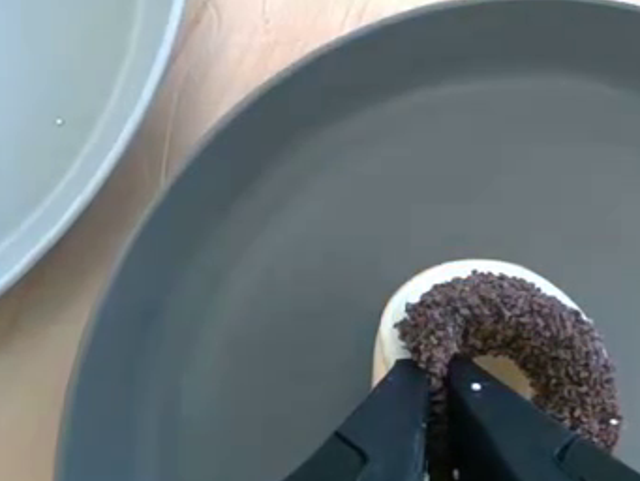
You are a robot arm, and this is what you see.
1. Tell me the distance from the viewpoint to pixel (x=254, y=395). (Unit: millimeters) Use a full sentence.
The distance from the camera to pixel (x=254, y=395) is 138mm.
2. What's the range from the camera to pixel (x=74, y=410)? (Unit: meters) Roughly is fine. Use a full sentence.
The distance from the camera to pixel (x=74, y=410) is 0.11m.
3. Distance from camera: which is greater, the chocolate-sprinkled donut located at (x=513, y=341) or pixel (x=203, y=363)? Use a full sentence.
Seen from the camera, of the chocolate-sprinkled donut located at (x=513, y=341) and pixel (x=203, y=363) the further one is pixel (x=203, y=363).
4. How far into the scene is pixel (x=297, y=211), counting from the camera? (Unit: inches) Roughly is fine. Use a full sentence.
The distance from the camera to pixel (x=297, y=211) is 6in.
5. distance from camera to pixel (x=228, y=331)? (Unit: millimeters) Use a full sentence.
The distance between the lens and pixel (x=228, y=331) is 138mm.
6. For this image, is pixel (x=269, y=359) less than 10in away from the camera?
yes
